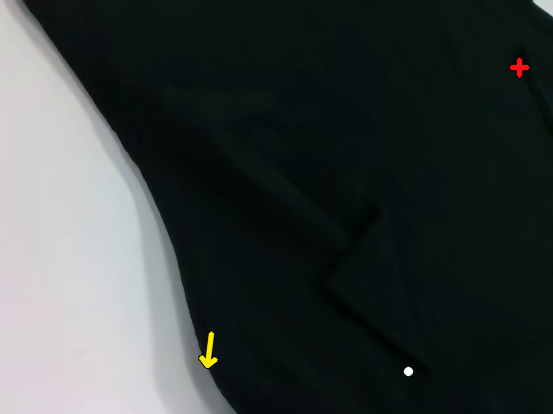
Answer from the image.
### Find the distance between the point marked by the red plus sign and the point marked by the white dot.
approximately 12.8 in

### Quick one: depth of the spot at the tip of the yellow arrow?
approximately 8.4 in

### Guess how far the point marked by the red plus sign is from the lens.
approximately 18.0 in

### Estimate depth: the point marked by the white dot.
approximately 9.7 in

